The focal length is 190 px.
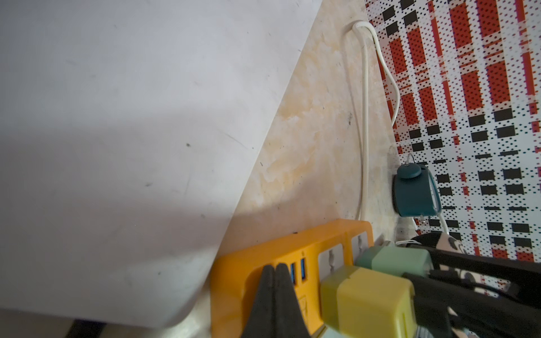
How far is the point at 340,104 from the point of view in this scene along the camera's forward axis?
0.809 feet

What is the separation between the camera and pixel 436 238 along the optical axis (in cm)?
32.4

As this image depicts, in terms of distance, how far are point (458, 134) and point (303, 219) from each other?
444 millimetres

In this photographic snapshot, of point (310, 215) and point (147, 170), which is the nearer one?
point (147, 170)

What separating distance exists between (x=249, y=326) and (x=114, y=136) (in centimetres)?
8.0

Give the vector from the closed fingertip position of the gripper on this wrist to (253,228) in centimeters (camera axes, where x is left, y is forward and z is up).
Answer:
(1.4, 3.4, 1.1)

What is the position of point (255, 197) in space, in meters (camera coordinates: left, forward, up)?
(0.013, 0.133, -0.020)

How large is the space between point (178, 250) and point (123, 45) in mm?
84

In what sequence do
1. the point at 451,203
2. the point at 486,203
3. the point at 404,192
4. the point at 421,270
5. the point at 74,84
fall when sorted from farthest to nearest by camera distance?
the point at 451,203
the point at 486,203
the point at 404,192
the point at 421,270
the point at 74,84

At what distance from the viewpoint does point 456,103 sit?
1.273 feet

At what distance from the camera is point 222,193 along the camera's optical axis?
0.334 ft

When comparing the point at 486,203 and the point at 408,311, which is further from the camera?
the point at 486,203

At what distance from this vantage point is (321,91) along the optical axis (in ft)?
0.710

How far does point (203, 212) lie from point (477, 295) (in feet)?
0.539

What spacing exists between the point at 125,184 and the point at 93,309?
0.041 metres

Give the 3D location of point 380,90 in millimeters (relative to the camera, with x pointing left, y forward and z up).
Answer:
(-210, 372, 140)

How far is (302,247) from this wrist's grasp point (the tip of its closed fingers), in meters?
0.032

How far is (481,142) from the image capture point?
380 millimetres

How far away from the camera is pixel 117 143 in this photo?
0.073m

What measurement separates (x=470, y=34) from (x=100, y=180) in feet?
1.839

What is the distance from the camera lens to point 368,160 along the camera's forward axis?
29.2cm

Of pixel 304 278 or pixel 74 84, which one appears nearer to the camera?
pixel 74 84

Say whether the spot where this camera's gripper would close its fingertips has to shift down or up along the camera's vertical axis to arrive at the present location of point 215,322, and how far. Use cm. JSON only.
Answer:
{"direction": "down", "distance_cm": 2.6}

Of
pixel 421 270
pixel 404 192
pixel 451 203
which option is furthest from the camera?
pixel 451 203

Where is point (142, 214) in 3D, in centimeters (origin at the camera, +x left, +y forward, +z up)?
(5.3, 7.7, -1.8)

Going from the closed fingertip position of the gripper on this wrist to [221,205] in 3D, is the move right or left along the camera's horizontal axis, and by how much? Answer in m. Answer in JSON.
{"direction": "left", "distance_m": 0.028}

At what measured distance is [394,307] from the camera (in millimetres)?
101
